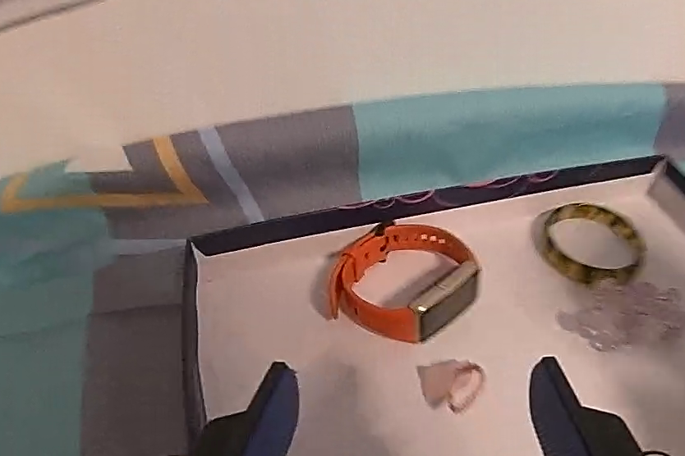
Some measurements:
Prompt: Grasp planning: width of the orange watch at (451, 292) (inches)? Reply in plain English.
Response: The orange watch at (451, 292) is roughly 2.6 inches across.

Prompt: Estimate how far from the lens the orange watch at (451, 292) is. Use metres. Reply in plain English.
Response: From the viewpoint of this photo, the orange watch at (451, 292) is 0.221 metres away.

